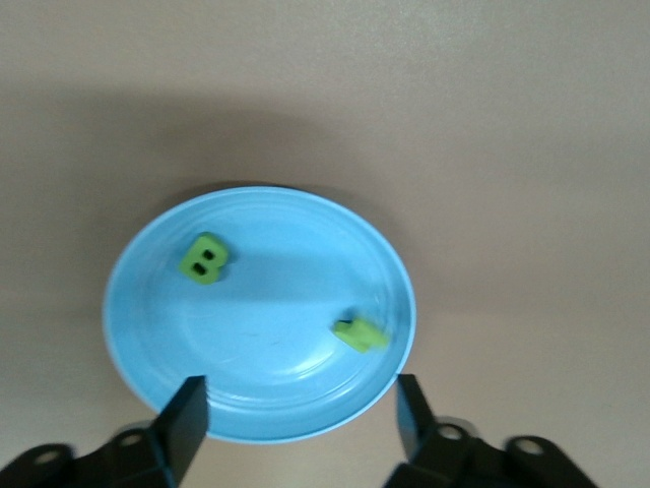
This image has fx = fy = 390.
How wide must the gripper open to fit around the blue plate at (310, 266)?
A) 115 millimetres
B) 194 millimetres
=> B)
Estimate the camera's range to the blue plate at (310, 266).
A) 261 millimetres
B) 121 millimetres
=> A)
